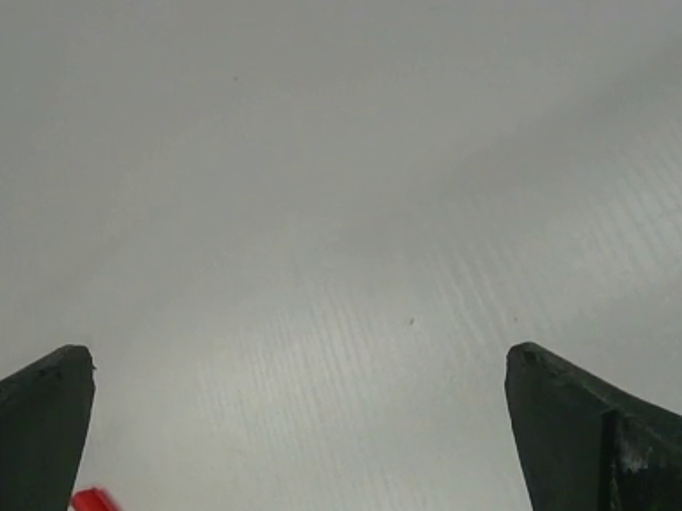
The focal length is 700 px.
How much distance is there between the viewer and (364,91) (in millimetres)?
316

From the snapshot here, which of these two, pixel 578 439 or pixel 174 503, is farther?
pixel 174 503

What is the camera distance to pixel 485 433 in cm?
25.1

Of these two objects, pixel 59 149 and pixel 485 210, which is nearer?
pixel 485 210

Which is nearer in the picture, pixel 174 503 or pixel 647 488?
pixel 647 488

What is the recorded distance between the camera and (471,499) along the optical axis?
248mm

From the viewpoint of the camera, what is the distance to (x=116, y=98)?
403 mm

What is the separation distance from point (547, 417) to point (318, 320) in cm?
17.7

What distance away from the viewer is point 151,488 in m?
0.318

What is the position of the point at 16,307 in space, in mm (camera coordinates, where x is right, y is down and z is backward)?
(-192, 31, -400)

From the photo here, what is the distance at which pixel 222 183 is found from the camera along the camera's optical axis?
34.4 centimetres

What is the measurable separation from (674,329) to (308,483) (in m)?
0.148

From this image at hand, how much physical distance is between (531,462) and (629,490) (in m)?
0.042

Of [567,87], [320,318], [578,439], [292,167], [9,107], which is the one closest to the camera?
[578,439]

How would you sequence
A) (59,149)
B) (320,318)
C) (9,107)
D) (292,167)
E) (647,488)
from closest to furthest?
(647,488) < (320,318) < (292,167) < (59,149) < (9,107)

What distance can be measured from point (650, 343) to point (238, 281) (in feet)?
0.577

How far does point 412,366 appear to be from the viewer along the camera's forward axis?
271 mm

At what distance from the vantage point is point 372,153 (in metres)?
0.306

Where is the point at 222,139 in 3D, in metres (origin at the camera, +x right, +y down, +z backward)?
(-0.060, -0.058, -0.352)

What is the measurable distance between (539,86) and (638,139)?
0.044m

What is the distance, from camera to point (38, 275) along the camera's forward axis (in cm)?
39.8

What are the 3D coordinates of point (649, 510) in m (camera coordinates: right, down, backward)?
(0.040, 0.033, -0.090)

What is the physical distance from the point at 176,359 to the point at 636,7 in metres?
0.244
